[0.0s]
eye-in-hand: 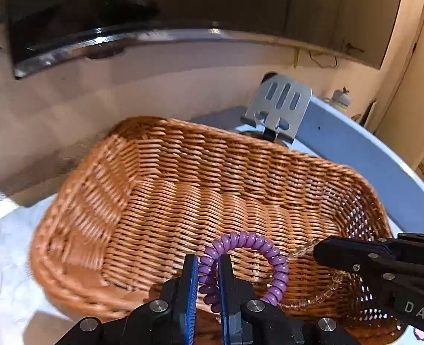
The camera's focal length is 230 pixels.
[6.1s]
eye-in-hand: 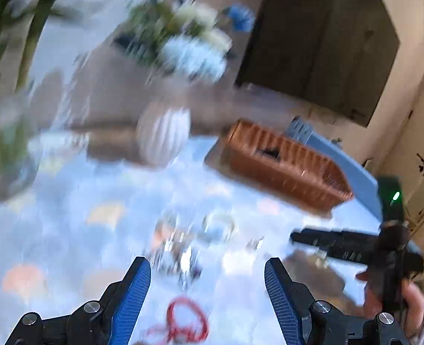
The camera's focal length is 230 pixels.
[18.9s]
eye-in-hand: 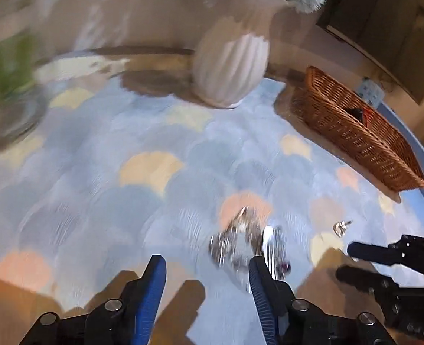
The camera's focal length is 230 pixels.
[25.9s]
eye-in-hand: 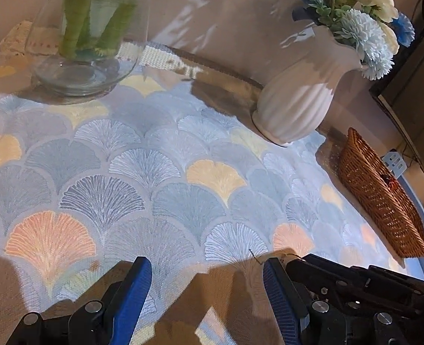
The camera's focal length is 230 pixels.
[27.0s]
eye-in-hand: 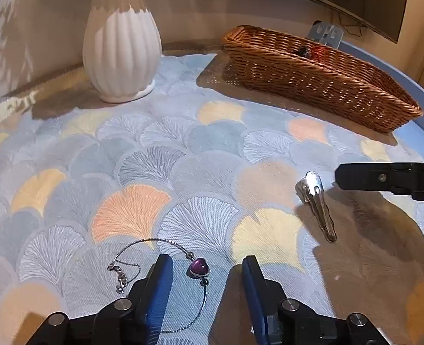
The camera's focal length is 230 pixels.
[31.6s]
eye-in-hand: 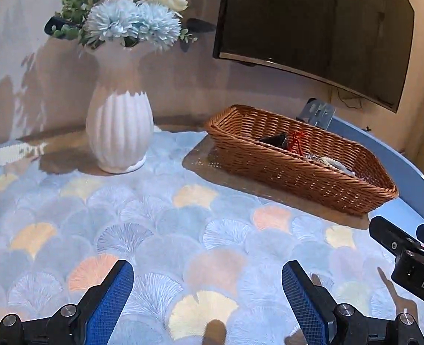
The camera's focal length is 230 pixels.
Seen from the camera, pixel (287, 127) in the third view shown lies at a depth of 32.0 cm.
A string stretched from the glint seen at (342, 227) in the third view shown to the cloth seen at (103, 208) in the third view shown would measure 24.6 cm.
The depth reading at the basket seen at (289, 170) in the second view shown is 40.6 cm.
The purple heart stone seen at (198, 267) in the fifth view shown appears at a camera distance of 12.3 cm.
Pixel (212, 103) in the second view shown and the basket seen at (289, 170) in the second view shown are 26.8 cm apart.
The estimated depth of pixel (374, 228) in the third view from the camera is 24.5 cm.
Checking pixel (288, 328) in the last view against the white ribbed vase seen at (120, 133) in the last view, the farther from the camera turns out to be the white ribbed vase seen at (120, 133) in the last view.
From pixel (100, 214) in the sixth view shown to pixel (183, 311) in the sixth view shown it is 14.0 cm.
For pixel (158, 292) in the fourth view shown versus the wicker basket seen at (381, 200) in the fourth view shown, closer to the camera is pixel (158, 292) in the fourth view shown.
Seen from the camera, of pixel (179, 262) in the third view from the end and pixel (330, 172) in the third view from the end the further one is pixel (330, 172) in the third view from the end.
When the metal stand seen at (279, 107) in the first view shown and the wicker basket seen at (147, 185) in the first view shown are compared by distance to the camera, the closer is the wicker basket.
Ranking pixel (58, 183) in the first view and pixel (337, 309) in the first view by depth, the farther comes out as pixel (58, 183) in the first view.
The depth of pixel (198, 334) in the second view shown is 18.8 cm.
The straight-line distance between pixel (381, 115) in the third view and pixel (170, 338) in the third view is 55.0 cm.
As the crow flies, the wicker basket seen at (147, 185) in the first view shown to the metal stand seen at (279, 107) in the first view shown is 18.6 cm.
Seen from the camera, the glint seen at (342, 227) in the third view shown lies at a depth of 22.7 cm.
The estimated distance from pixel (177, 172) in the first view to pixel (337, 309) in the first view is 21.2 cm.
